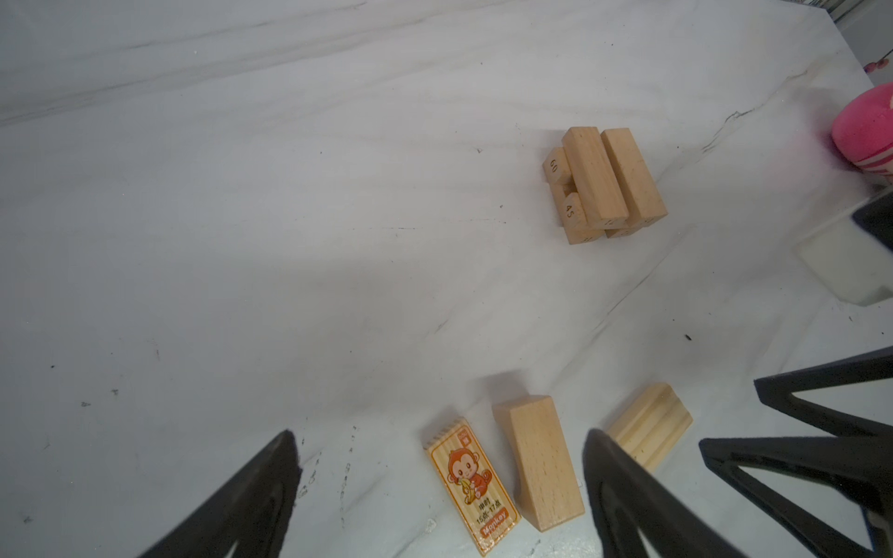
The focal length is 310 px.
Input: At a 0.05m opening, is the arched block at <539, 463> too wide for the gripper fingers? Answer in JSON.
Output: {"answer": false}
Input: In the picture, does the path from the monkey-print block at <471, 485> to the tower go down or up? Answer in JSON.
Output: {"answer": "up"}
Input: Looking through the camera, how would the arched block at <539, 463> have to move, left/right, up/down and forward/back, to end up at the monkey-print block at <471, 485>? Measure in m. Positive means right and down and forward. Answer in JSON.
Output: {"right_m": -0.038, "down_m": 0.013, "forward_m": 0.002}
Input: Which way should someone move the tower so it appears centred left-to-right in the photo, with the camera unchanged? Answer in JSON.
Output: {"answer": "left"}
